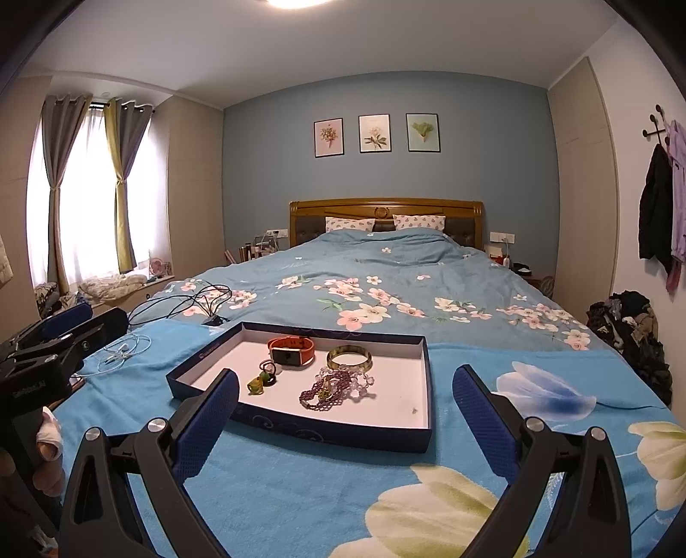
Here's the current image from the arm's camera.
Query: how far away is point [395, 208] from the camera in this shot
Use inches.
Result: It's 86.6 inches away.
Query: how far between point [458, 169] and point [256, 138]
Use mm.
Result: My estimate is 2123 millimeters.
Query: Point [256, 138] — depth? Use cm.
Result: Approximately 241.1 centimeters.
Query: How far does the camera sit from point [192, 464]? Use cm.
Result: Roughly 6.2 centimeters from the viewpoint.
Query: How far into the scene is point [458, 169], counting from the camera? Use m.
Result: Approximately 2.004 meters.
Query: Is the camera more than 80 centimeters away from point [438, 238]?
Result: Yep.
